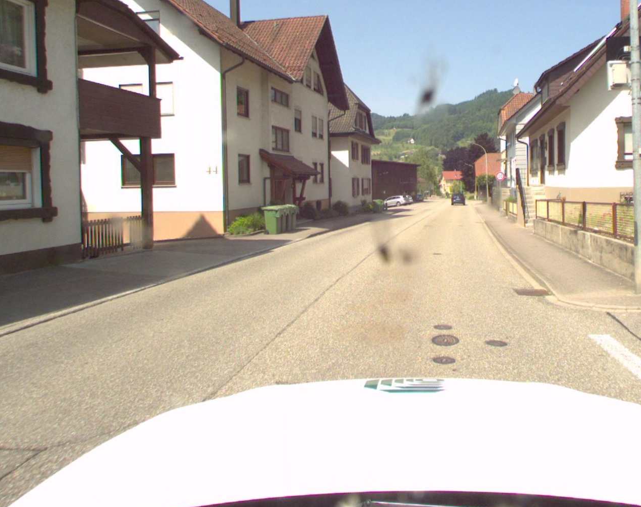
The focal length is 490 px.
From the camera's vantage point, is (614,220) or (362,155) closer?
(614,220)

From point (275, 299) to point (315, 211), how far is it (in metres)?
19.8

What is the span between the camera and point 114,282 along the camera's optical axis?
9846mm

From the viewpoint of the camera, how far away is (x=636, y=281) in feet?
21.6

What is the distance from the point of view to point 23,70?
10.2 meters

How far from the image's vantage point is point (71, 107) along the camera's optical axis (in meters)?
11.2

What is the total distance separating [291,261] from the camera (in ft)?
39.9

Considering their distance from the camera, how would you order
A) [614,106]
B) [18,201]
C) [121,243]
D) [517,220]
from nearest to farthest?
[18,201]
[121,243]
[614,106]
[517,220]

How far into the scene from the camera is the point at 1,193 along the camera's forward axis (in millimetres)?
10316

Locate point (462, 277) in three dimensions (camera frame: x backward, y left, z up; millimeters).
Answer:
(-8887, -2653, -432)

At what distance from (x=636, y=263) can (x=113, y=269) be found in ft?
32.4

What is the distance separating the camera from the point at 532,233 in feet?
54.1

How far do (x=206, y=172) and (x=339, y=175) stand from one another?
2031cm

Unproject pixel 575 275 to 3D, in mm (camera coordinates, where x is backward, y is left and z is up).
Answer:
(-8212, -4531, -408)

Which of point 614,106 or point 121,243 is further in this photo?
point 614,106

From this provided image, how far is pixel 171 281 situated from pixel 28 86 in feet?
15.3

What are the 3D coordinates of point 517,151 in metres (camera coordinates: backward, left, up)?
(-34.25, -14.72, 7.37)

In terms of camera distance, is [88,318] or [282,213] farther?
[282,213]

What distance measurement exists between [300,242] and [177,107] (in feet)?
25.7

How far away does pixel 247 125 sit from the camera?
21736 millimetres

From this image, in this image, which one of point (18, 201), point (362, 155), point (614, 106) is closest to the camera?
point (18, 201)

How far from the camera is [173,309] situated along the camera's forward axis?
744cm

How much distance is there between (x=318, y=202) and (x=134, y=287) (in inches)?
810
